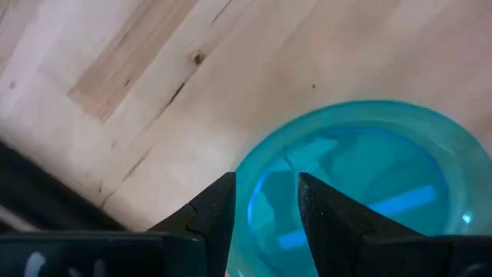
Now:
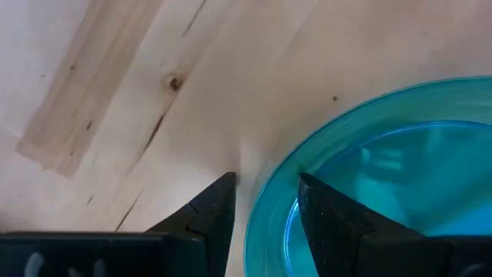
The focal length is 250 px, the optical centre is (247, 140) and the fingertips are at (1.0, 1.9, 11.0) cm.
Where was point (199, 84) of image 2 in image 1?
[215, 63]
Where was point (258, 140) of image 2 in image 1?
[250, 114]
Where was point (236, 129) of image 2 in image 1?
[236, 102]
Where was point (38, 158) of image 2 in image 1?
[81, 103]
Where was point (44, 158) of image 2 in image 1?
[87, 104]
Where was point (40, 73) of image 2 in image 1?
[101, 37]
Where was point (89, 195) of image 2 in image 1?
[114, 140]
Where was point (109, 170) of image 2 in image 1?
[134, 122]
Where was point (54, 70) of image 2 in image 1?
[112, 36]
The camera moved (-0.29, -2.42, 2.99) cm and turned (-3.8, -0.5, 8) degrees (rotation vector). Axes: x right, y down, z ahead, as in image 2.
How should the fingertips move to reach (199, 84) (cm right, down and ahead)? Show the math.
Same point in image 1: (215, 63)
Lens distortion: small
Without the rotation = (215, 63) rotated by (3.8, 0.5, -8) degrees = (205, 50)
Shift in y = 50 − 84 = -34 px
Pixels from centre = 50 − 140 = -90 px
Depth = (focal length × move down − pixels from centre × move ahead) / shift = (250 × (-2.42) − (-90) × 2.99) / (-34) = (-605 − (-269.1)) / (-34) = -335.9 / (-34) = 9.9 cm
Right of the camera = (x − centre x) × depth / focal length = (199 − 247) × 9.9 / 250 = -1.9 cm
Down from the camera = (y − centre y) × depth / focal length = (84 − 140) × 9.9 / 250 = -2.2 cm
From the fingertips = (right, down, depth) − fingertips = (-1.9, -2.2, 9.9) − (1.0, 1.9, 11.0) = (-2.9, -4.1, -1.1) cm
Between the fingers? no
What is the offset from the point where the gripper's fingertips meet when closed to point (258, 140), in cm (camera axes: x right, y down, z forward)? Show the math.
Same point in image 1: (250, 114)
Lens distortion: small
Without the rotation = (250, 114) rotated by (3.8, 0.5, -8) degrees = (247, 97)
Shift in y = 97 − 140 = -43 px
Pixels from centre = 97 − 140 = -43 px
Depth = (focal length × move down − pixels from centre × move ahead) / shift = (250 × (-2.42) − (-43) × 2.99) / (-43) = (-605 − (-128.57)) / (-43) = -476.43 / (-43) = 11.1 cm
Right of the camera = (x − centre x) × depth / focal length = (258 − 247) × 11.1 / 250 = 0.5 cm
Down from the camera = (y − centre y) × depth / focal length = (140 − 140) × 11.1 / 250 = 0.0 cm
From the fingertips = (right, down, depth) − fingertips = (0.5, 0.0, 11.1) − (1.0, 1.9, 11.0) = (-0.5, -1.9, 0.1) cm
Between the fingers? maybe
